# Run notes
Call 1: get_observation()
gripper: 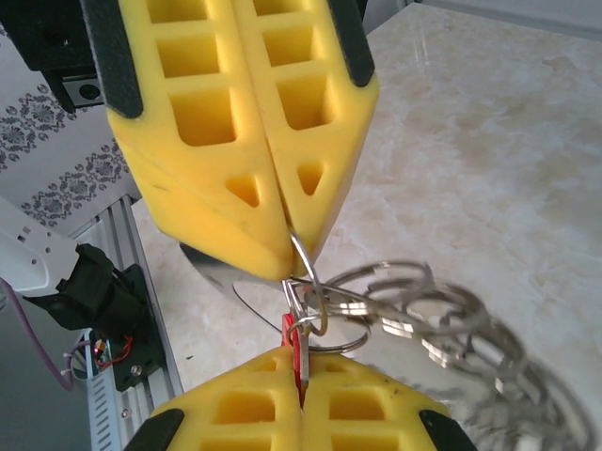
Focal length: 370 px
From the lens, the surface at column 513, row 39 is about 56.6 cm away.
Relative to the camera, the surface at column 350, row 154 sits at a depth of 7.0 cm.
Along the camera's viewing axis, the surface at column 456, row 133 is 50.2 cm out.
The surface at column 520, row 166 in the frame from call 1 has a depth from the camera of 43.2 cm.
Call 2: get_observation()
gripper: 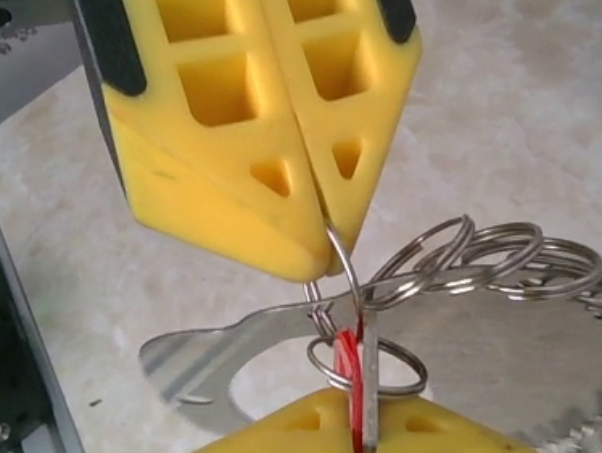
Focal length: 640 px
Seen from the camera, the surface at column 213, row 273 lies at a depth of 51.0 cm.
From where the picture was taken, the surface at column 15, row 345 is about 53.9 cm away.
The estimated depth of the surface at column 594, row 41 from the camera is 48.4 cm.
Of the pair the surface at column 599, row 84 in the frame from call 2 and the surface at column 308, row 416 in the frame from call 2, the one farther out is the surface at column 599, row 84 in the frame from call 2.
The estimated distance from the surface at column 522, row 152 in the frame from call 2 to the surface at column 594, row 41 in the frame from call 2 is 12.1 cm.
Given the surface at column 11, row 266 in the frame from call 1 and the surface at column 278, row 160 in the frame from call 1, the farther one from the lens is the surface at column 11, row 266 in the frame from call 1.
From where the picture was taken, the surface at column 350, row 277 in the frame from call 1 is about 42.5 cm away.
